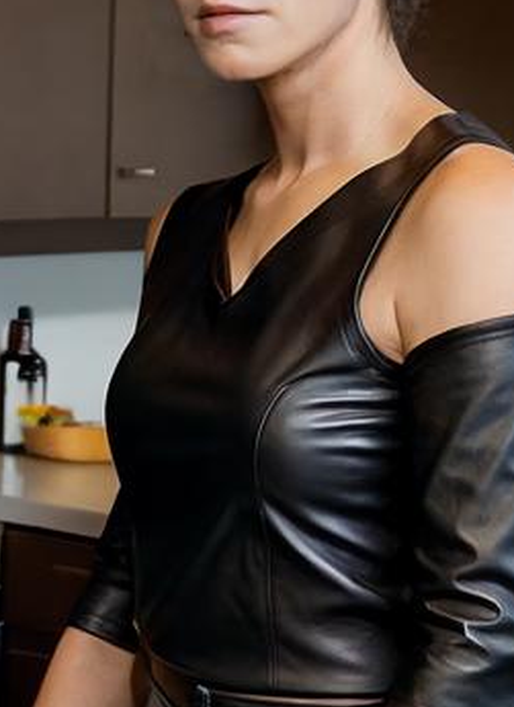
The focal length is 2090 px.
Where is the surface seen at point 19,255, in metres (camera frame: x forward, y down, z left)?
(3.42, -0.16, 0.39)

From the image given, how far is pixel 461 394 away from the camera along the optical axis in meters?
1.45

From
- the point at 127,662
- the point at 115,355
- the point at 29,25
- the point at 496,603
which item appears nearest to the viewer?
the point at 496,603

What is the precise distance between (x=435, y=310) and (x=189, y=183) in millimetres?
1960

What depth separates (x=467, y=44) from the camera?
317 centimetres

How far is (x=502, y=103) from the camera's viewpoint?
3.15 meters

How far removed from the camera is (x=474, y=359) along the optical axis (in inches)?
56.9

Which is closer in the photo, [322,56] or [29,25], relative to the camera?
[322,56]

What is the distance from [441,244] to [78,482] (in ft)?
6.22

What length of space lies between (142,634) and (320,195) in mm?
379

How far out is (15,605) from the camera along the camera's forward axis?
315 centimetres

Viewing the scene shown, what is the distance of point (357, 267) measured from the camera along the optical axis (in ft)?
5.07

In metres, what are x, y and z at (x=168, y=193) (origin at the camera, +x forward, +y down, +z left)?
(3.38, -0.26, 0.14)

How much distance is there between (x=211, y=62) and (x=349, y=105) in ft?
0.39

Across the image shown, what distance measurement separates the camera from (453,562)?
4.78 ft

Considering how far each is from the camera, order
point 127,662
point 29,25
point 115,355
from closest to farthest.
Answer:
point 127,662 → point 29,25 → point 115,355

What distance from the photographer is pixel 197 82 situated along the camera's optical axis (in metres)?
3.41

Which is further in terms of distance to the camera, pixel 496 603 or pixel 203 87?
pixel 203 87

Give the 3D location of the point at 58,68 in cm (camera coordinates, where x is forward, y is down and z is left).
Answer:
(317, -43, 30)

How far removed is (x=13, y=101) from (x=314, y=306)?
1.63 metres

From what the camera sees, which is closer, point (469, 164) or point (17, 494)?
point (469, 164)

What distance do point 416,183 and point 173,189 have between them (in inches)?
73.7

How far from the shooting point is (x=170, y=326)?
167 centimetres
